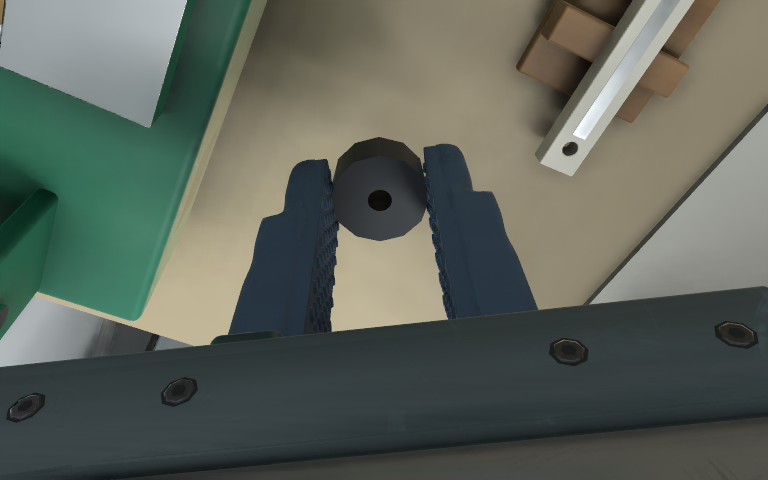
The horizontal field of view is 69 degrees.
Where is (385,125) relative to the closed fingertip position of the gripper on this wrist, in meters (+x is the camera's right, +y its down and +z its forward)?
(0.002, -0.026, 0.047)

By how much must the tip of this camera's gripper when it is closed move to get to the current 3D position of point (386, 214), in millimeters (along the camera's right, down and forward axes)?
(2, 10, -7)

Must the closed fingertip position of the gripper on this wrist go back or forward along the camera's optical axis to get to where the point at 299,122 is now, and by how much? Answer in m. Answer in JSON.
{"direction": "forward", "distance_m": 0.045}

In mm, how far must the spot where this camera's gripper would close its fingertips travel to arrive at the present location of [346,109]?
55

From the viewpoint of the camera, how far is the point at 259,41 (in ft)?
0.628

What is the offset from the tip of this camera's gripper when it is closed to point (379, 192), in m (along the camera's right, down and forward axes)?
(0.000, 0.003, 0.001)

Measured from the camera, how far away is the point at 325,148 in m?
0.214

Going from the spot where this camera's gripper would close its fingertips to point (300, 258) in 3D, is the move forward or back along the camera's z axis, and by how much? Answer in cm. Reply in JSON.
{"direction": "back", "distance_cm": 4.5}

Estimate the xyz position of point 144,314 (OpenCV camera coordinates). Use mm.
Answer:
(-111, 34, 258)

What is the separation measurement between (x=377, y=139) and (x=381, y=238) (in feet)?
0.092

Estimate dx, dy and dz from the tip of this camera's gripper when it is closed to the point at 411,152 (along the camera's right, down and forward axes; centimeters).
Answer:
(0.9, -0.8, -0.6)

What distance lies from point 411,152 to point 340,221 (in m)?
0.028

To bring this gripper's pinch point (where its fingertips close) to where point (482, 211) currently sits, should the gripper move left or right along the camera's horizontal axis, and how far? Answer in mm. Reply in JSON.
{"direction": "right", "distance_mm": 23}

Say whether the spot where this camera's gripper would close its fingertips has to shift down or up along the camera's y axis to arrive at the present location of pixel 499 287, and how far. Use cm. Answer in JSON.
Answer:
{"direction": "down", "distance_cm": 2.5}

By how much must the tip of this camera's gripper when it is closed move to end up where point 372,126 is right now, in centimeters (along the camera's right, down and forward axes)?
(-0.3, -2.6, 4.7)

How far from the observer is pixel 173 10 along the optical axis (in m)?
0.118

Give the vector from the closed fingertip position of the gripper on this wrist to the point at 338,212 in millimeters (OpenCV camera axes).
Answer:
(-11, 9, -8)

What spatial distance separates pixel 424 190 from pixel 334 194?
25 mm

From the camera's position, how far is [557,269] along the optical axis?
251mm

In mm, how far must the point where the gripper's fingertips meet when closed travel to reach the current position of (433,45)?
62
